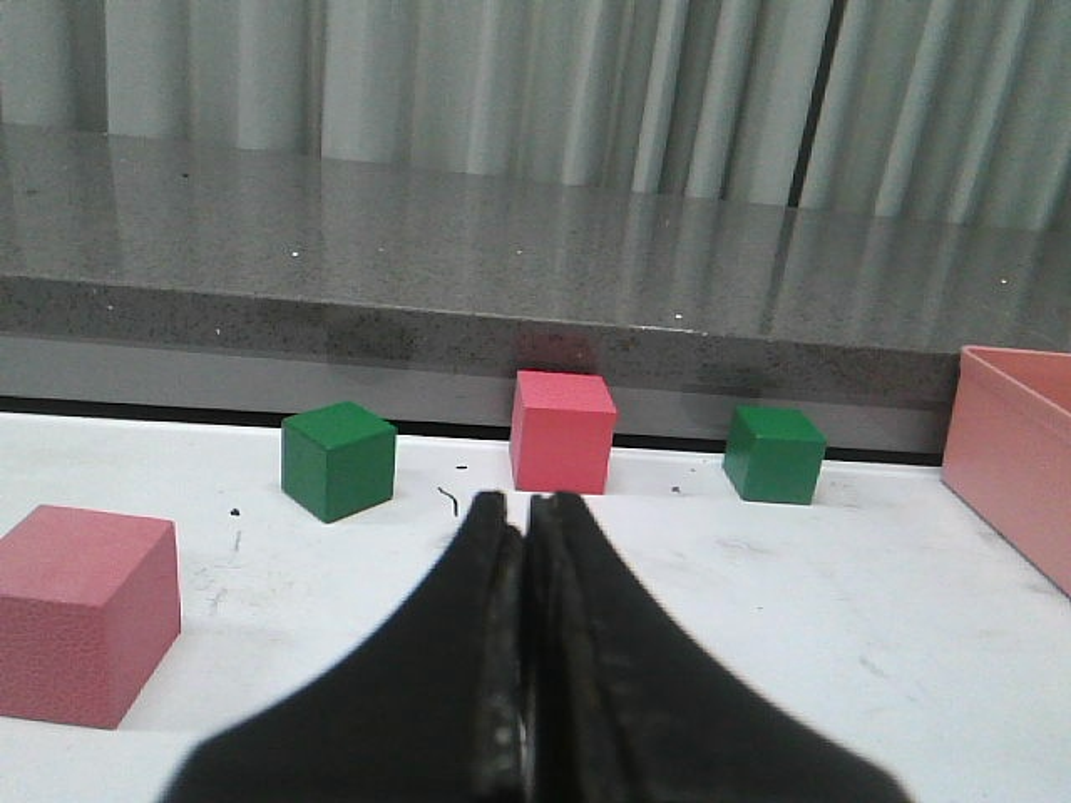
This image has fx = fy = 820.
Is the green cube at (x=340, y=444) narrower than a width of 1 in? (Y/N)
N.
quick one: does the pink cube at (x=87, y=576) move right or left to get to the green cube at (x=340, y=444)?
Right.
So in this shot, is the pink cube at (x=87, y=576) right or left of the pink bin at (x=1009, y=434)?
Left.
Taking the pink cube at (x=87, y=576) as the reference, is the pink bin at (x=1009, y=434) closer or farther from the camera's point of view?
Farther.
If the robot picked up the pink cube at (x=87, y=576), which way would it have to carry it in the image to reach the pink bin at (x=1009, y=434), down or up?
Up.
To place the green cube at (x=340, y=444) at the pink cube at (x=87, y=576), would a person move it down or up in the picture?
Down.
